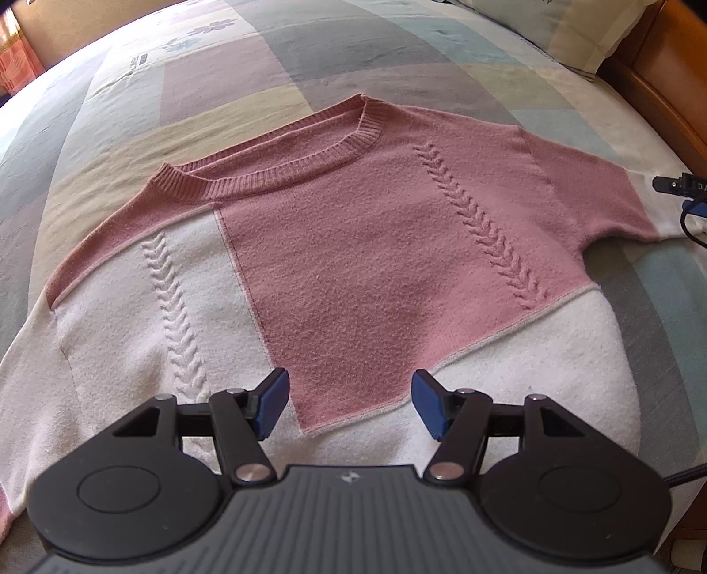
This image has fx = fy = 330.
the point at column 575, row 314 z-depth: 17.5cm
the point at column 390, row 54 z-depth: 38.0cm
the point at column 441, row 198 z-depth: 25.1cm
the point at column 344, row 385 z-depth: 19.7cm
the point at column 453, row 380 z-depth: 17.5cm
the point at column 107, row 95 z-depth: 36.1cm
